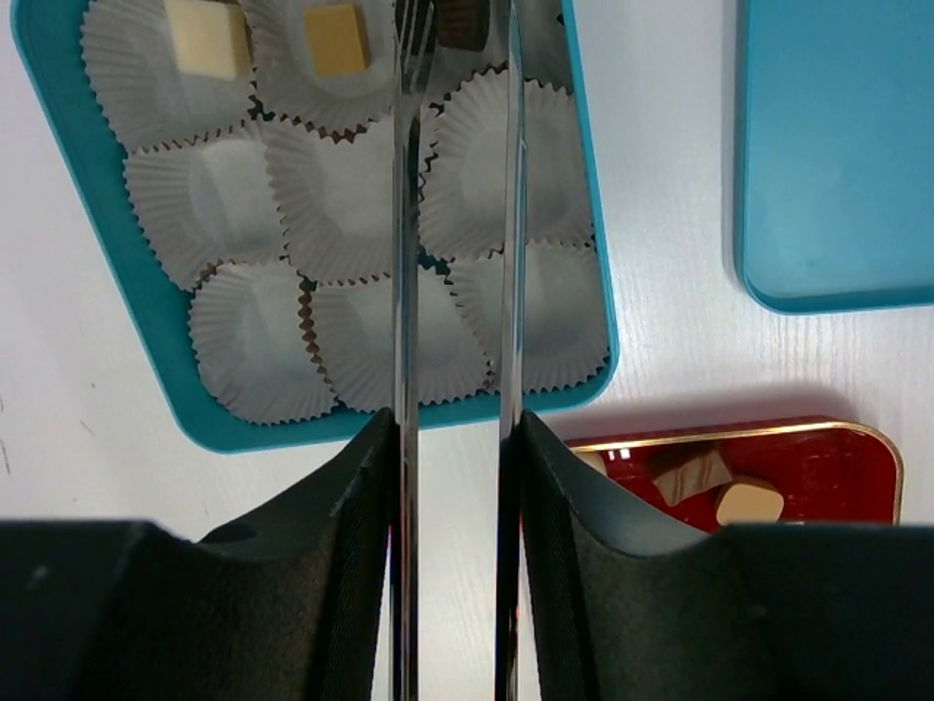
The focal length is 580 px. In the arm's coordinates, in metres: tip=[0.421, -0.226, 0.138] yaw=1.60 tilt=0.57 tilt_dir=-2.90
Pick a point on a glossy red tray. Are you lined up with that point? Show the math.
Glossy red tray: pixel (835, 470)
Spot straight below the gripper: (487, 327)
Offset right in the image ≈ 0.161 m
Offset up in the image ≈ -0.071 m
Image right, in the arm's axes = (cos(yaw), sin(yaw)) = (cos(1.60), sin(1.60)) = (-0.029, 1.000)
Image up, in the arm's axes = (-sin(yaw), cos(yaw)) = (-1.000, -0.029)
Move = offset right · image right + offset up · image up = 0.161 · (-0.029, 1.000) + (-0.071) · (-1.000, -0.029) = (0.066, 0.163) m
New position = tip + move = (0.421, -0.226) + (0.066, 0.163) = (0.487, -0.063) m
Distance to move = √(0.066² + 0.163²) = 0.176 m
Lined up (within 0.02 m)? 0.176 ≥ 0.02, so no
